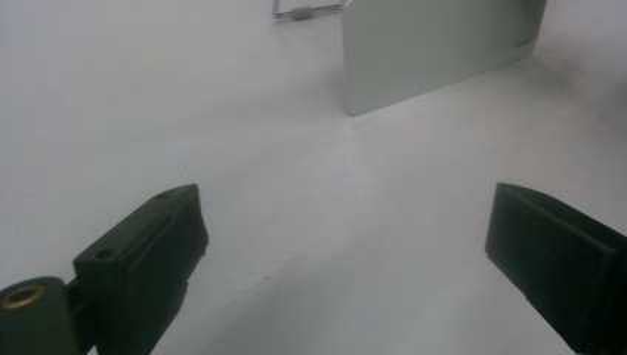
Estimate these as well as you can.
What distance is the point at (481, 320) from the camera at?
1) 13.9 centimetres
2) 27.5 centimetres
1
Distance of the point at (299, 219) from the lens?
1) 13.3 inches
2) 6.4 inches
2
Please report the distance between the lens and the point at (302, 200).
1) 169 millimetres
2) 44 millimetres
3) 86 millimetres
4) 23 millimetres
1
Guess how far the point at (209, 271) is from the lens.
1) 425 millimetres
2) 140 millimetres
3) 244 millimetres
2
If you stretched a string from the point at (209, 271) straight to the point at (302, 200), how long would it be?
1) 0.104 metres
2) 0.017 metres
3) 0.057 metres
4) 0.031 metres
3
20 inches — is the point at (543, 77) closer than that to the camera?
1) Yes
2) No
1
